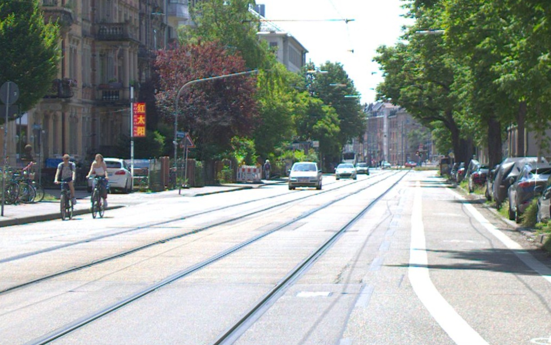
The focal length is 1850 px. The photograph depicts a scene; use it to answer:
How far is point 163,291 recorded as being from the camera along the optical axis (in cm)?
2024

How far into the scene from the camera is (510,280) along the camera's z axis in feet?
72.2

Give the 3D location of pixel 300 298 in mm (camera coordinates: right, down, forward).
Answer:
(260, 1305, 19287)

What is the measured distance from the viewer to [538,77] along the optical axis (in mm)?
52926

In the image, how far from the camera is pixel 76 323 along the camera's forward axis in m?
16.4

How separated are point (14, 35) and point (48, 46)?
51.6 inches

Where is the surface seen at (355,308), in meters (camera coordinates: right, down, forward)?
(0.77, 1.31, 18.00)

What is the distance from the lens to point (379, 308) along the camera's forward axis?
17.9 metres

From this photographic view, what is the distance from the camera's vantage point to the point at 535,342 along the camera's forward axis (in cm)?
1482

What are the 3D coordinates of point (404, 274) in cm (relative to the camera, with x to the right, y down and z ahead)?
(158, 125, 2274)

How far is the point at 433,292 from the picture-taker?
65.7 ft

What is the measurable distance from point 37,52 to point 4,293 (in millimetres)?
48882

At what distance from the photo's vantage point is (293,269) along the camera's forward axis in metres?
24.1

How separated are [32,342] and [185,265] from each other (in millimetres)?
10034

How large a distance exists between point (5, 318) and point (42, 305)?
4.79 ft

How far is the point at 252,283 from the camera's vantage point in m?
21.4

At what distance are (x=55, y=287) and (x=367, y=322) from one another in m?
5.23
